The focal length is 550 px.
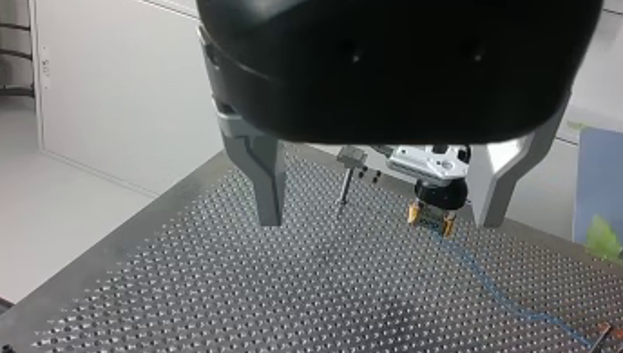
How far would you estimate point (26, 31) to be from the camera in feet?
7.120

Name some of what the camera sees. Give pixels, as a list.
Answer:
- post (598,341)

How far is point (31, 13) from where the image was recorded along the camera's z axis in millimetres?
1845

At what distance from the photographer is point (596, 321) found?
32.73 inches

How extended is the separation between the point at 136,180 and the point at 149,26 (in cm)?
57.5

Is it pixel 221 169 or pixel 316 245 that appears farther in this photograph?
pixel 221 169

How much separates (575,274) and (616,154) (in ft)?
1.750

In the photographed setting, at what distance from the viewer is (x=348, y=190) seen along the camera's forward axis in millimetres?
1016

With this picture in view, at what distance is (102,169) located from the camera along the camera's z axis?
80.65 inches

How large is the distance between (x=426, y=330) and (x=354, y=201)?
0.307 m

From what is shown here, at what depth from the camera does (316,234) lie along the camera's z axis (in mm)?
879

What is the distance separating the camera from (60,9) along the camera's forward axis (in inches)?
71.32

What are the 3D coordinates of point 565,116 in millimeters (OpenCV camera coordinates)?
(683, -161, 1453)

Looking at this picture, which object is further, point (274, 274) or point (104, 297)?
point (274, 274)

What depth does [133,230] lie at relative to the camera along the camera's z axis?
0.799 meters

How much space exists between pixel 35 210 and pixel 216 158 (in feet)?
3.776

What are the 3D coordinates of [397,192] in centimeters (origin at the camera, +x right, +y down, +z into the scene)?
(16.5, 3.1, 104.5)

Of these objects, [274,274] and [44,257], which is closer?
[274,274]
